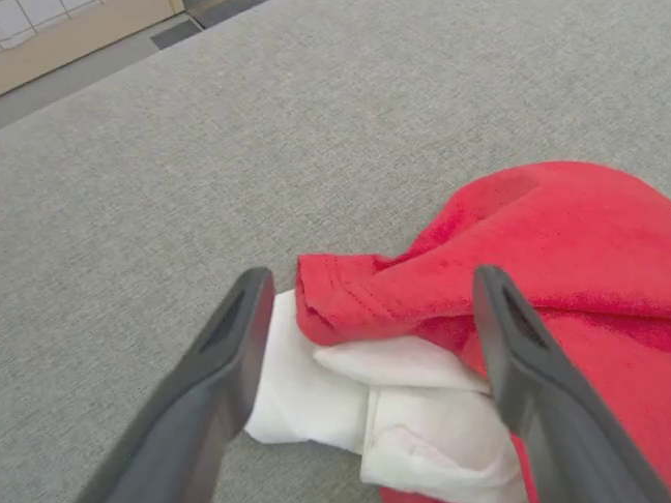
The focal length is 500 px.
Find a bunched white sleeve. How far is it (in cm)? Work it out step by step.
Pixel: (407, 420)
Endpoints: (370, 484), (424, 340)
Apparent size = sqrt((424 - 370)^2 + (484 - 340)^2) = 154 px
Real size: about 5.0 cm
Depth = focal length * real size / apparent size = 500 * 5.0 / 154 = 16.2 cm
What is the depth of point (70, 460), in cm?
18.1
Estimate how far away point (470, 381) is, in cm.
16.9
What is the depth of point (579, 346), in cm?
15.0
